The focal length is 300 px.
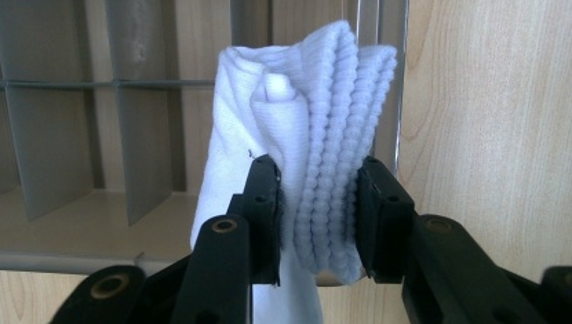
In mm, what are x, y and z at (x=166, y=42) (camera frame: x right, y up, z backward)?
(-73, 73, -180)

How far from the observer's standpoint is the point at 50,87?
0.509 feet

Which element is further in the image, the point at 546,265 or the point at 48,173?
the point at 546,265

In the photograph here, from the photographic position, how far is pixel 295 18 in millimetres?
172

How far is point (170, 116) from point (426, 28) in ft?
0.531

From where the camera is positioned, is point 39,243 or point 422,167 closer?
point 39,243

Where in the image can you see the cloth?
(316, 134)

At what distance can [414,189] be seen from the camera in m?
0.188

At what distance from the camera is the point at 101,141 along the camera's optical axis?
0.647 feet

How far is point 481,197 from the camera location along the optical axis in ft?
0.609

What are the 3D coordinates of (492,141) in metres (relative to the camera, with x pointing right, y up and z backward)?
(0.124, 0.012, -0.178)

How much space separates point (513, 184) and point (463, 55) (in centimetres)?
8.4

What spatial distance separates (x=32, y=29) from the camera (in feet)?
0.511

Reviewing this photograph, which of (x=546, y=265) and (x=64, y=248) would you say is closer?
(x=64, y=248)

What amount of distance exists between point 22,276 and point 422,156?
30.2 cm

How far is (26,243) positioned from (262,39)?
15.7 cm

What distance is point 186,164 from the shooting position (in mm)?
196

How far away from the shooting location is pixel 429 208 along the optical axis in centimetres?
19.0
